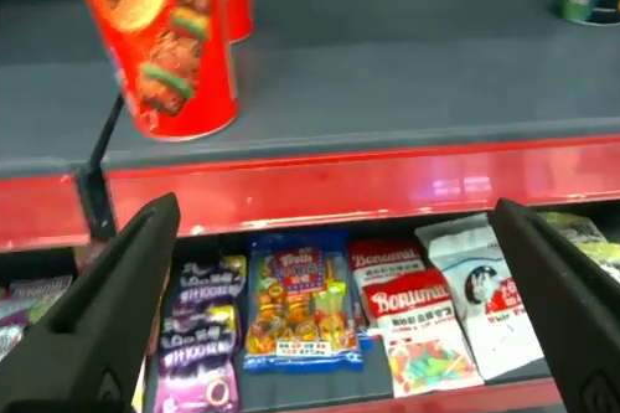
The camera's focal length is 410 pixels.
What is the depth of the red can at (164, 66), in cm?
21.8
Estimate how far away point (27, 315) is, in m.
0.612
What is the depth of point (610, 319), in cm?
8.4
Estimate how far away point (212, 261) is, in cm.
67.1
